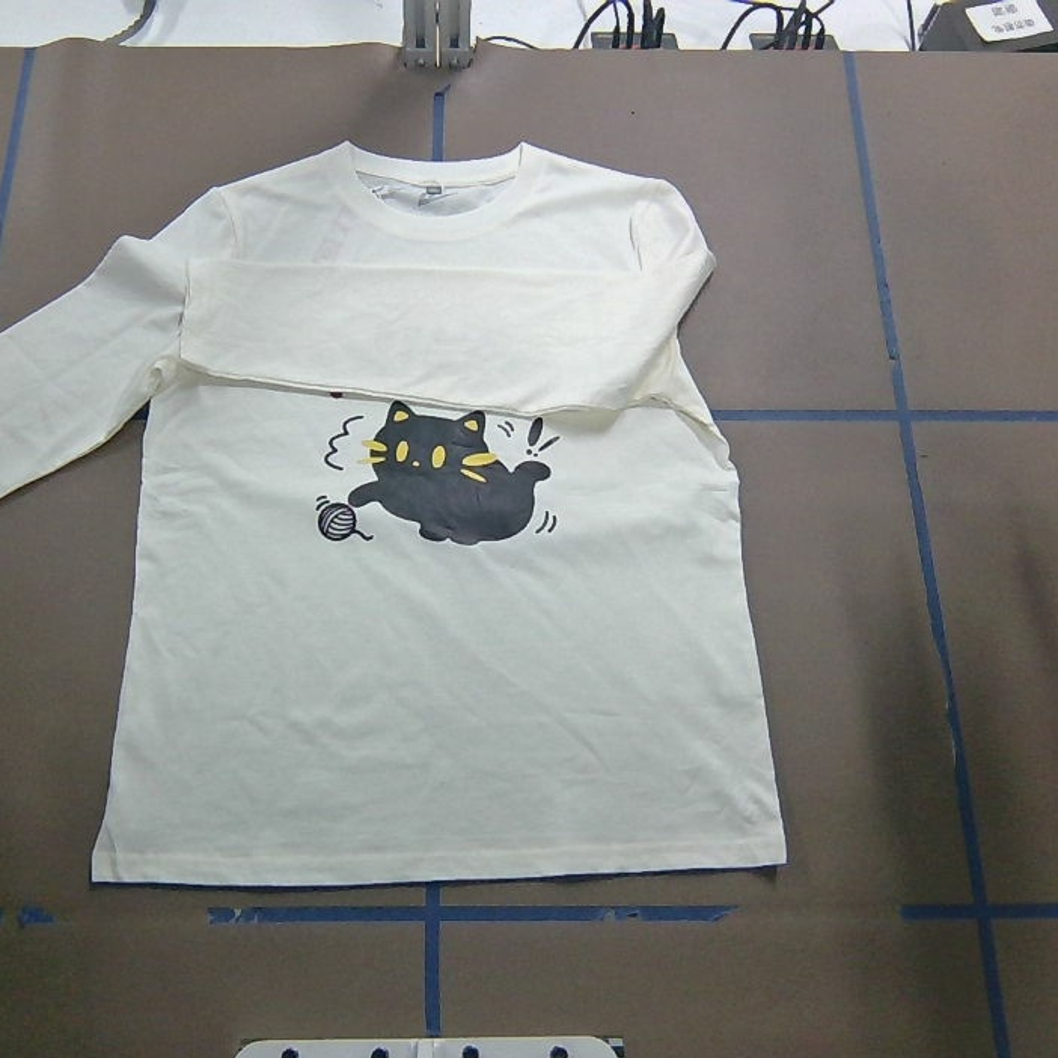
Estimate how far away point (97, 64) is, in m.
1.03
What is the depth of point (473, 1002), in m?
0.74
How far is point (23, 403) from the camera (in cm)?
89.6
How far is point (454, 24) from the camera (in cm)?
98.6
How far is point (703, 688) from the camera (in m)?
0.82
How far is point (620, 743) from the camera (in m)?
0.80
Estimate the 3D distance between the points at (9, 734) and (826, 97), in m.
0.93
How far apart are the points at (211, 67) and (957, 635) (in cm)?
85.4
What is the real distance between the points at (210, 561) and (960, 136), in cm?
81.1
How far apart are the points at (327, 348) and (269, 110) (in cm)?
27.8
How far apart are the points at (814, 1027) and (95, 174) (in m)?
0.93
